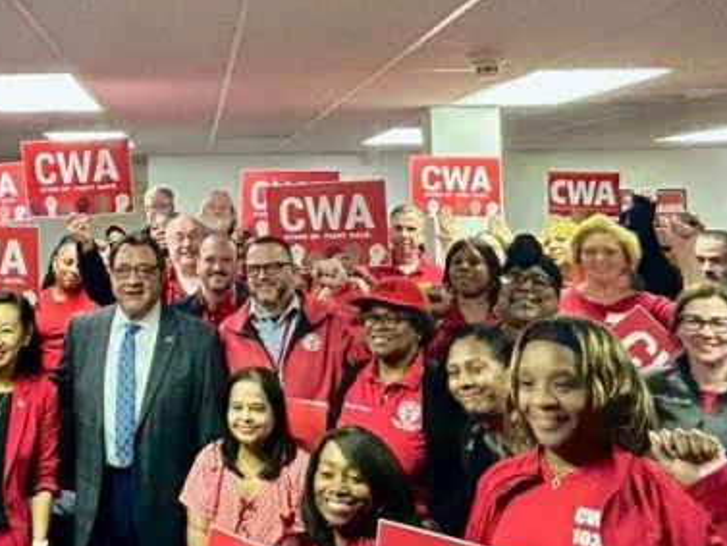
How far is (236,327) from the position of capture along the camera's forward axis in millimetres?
2982

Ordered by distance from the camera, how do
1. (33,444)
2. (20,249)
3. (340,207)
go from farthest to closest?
(340,207) > (20,249) > (33,444)

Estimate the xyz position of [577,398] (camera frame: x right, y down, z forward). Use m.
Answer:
(0.40, 0.25, 1.61)

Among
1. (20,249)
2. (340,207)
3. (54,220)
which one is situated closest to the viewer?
(20,249)

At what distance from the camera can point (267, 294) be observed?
2.93m

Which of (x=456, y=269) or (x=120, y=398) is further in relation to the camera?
(x=456, y=269)

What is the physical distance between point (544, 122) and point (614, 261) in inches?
207

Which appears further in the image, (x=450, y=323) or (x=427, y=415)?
(x=450, y=323)

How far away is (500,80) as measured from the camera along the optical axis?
6.01 m

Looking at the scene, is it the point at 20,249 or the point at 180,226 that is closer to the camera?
the point at 20,249

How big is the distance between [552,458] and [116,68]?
4.12 metres

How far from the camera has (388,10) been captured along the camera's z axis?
4.02 m

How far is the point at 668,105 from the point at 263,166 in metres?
4.81

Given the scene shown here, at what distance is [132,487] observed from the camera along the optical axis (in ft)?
8.09

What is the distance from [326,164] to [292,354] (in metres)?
7.61

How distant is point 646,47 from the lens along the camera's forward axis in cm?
525

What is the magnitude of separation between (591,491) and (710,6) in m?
3.59

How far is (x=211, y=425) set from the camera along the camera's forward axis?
99.1 inches

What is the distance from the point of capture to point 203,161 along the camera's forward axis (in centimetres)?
1000

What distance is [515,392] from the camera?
1697 mm

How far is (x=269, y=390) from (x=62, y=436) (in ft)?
3.06

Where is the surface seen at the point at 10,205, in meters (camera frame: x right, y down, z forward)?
(-2.14, -0.42, 4.43)

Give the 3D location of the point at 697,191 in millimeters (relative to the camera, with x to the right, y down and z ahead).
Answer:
(4271, -1016, 11750)
